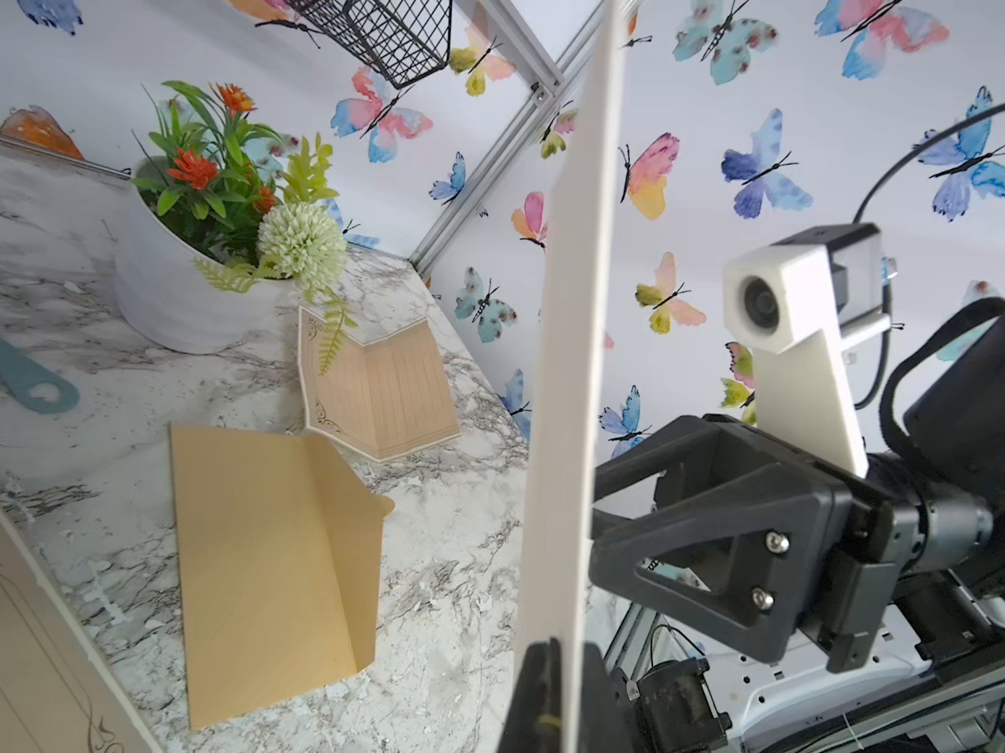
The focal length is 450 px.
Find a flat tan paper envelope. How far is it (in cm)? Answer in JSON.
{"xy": [268, 554], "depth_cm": 37.0}
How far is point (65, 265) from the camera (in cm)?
38.2
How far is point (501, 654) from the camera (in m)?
0.493
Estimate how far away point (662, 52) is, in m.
0.711
